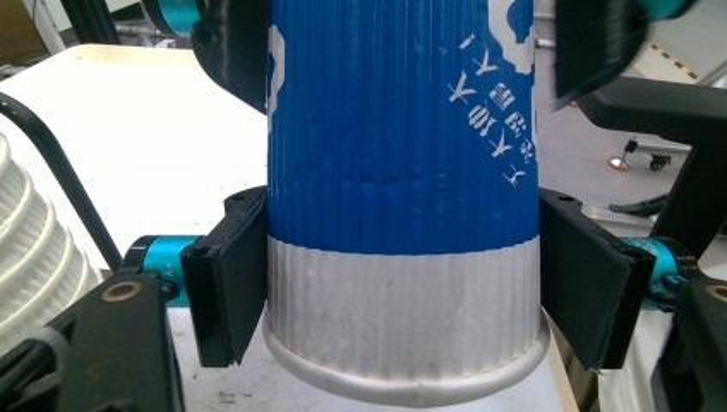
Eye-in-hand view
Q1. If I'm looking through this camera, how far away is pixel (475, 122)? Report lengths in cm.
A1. 6.7

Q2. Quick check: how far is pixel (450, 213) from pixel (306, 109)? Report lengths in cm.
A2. 3.3

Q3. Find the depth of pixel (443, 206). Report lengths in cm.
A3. 6.9

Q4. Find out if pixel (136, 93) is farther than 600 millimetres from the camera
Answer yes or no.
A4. No.

